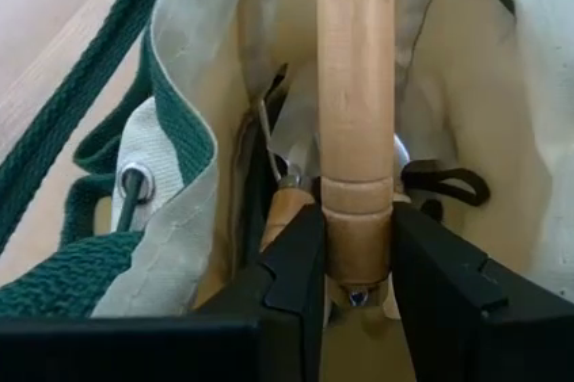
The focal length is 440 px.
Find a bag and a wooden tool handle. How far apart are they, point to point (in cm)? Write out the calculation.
Bag: at (565, 42), depth ≈ 10.1 cm
Wooden tool handle: at (343, 8), depth ≈ 9.2 cm
Gap in the image plane ≈ 5.2 cm
Depth gap = 10.1 - 9.2 = 0.9 cm
Distance = √(gap in the image plane² + depth gap²) = √(5.2² + 0.9²) = 5.3 cm
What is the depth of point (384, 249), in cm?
10.0
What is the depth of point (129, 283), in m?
0.080
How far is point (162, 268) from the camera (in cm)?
8.2
